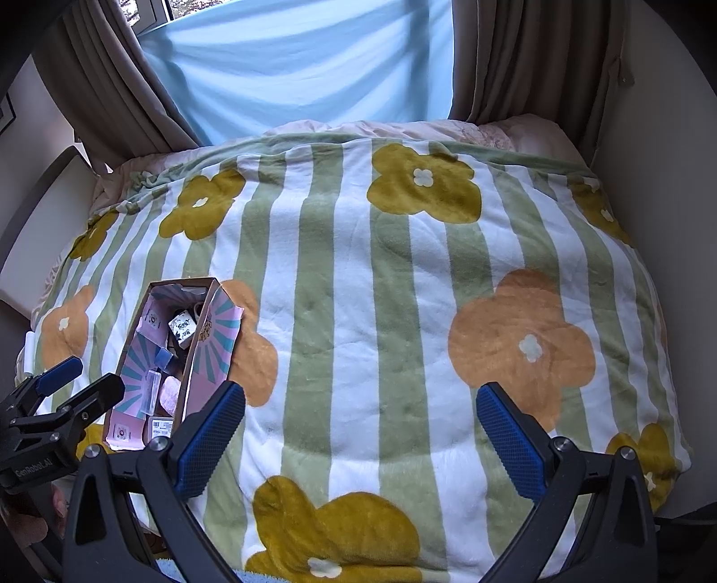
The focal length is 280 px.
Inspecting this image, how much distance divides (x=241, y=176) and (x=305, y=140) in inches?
7.66

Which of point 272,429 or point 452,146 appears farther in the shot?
point 452,146

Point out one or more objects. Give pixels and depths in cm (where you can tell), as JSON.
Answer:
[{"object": "pale pink quilt", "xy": [493, 130], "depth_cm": 63.5}, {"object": "light blue sheet", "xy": [304, 67]}]

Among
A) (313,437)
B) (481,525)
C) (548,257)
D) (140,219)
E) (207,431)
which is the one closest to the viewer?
(207,431)

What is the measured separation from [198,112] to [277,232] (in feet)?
2.755

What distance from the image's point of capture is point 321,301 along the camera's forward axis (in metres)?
0.472

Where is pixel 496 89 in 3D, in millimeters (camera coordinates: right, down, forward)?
(417, -657, 554)

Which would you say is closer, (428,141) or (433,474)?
(433,474)

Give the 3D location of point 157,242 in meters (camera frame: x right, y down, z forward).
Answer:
(-0.511, -0.162, 0.547)

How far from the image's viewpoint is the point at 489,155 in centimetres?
57.9

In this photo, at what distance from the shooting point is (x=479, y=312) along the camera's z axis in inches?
16.91

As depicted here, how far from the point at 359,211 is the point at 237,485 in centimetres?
51.7

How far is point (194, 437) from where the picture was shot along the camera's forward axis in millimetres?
71

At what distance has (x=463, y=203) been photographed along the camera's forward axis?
50.2 cm

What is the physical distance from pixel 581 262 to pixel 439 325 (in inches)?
12.20

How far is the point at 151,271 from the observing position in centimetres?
51.7

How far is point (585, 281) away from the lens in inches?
15.10

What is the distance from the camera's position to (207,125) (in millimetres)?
826
